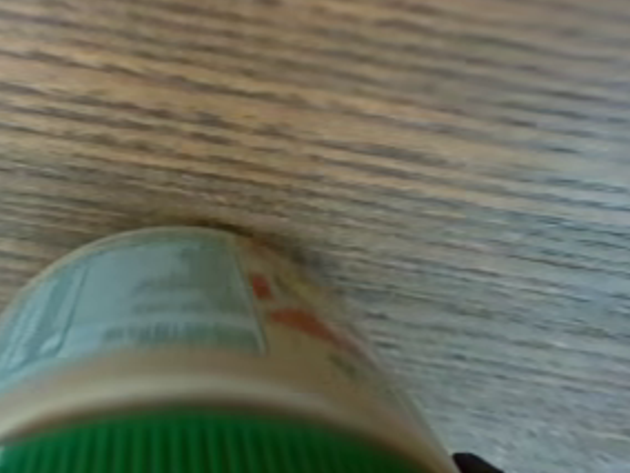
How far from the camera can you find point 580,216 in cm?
13.1

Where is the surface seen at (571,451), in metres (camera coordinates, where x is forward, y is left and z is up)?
(0.143, -0.045, -0.039)

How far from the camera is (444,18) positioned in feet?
0.385

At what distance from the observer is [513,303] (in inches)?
5.22

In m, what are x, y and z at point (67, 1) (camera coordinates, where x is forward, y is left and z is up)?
(0.104, 0.037, 0.036)

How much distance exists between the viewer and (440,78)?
4.71 inches

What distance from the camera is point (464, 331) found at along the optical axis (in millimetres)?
132

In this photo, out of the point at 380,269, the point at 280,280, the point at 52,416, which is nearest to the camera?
the point at 52,416

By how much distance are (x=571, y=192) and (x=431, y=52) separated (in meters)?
0.034

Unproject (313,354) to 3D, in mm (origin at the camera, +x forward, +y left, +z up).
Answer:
(78, 0, -12)

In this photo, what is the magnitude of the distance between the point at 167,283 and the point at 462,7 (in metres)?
0.065

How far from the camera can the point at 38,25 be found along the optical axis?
4.09 inches

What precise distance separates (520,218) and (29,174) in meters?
0.081

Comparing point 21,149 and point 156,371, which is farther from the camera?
point 21,149

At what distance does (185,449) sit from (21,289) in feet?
0.221

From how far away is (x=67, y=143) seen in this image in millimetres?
109

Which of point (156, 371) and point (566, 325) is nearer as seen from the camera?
point (156, 371)

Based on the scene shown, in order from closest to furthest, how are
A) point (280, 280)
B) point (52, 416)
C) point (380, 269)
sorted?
point (52, 416)
point (280, 280)
point (380, 269)

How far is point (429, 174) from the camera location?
12.3 cm

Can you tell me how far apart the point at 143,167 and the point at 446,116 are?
0.050m

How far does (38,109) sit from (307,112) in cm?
4.3

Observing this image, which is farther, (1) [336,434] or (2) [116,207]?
(2) [116,207]

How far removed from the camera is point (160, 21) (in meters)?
0.108
